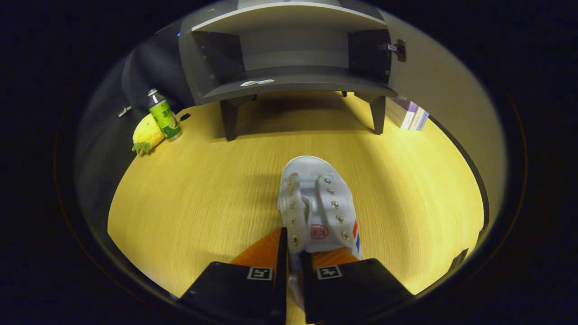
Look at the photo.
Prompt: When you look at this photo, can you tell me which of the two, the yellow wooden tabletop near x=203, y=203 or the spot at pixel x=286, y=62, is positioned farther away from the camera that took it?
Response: Measured from the camera, the farther of the yellow wooden tabletop near x=203, y=203 and the spot at pixel x=286, y=62 is the spot at pixel x=286, y=62.

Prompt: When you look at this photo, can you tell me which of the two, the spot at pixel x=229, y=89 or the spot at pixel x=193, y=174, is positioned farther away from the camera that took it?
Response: Measured from the camera, the farther of the spot at pixel x=229, y=89 and the spot at pixel x=193, y=174 is the spot at pixel x=193, y=174.

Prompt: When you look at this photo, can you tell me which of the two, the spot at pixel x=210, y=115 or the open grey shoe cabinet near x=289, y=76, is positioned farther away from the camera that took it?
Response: Measured from the camera, the farther of the spot at pixel x=210, y=115 and the open grey shoe cabinet near x=289, y=76 is the spot at pixel x=210, y=115.

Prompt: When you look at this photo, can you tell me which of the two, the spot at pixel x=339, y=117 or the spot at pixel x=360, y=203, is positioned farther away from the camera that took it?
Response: Measured from the camera, the farther of the spot at pixel x=339, y=117 and the spot at pixel x=360, y=203 is the spot at pixel x=339, y=117.

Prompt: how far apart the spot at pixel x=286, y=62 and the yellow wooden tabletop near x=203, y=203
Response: A straight line from the spot at pixel x=286, y=62 to the yellow wooden tabletop near x=203, y=203 would be 49.3 centimetres long.

